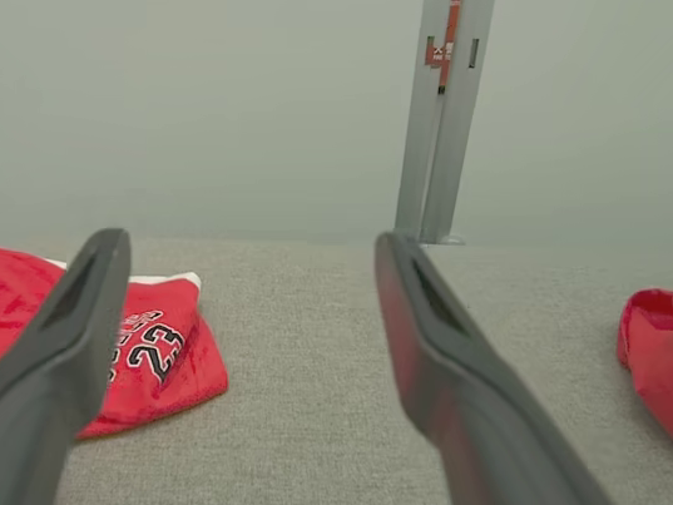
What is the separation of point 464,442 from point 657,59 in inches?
32.73

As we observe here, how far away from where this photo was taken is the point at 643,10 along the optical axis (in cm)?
75.3

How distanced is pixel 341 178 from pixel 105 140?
30.7 centimetres

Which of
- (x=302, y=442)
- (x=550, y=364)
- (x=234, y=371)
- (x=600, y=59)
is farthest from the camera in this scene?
(x=600, y=59)

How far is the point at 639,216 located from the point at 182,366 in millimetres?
734

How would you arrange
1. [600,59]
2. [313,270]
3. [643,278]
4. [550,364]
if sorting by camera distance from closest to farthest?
[550,364]
[313,270]
[643,278]
[600,59]

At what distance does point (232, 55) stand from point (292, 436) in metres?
0.530

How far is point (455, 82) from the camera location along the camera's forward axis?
76.6cm

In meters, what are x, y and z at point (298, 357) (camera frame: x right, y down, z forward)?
(-0.023, 0.061, 0.362)

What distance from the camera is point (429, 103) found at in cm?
77.3

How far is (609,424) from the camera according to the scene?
343 mm

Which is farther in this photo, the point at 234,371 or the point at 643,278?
the point at 643,278

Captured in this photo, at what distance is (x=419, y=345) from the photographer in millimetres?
87

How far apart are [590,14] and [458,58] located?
0.155 m

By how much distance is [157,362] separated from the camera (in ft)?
1.032

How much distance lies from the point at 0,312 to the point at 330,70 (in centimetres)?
50.0

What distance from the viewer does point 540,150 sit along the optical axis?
2.683ft

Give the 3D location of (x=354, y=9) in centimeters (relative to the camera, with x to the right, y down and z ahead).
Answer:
(2.0, -28.3, 70.8)

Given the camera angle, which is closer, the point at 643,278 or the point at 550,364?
the point at 550,364

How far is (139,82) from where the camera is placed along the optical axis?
0.709 meters

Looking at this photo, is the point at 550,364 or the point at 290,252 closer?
the point at 550,364

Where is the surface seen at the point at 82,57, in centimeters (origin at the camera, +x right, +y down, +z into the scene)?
(-30.4, -23.6, 68.5)

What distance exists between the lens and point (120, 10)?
66.8 cm
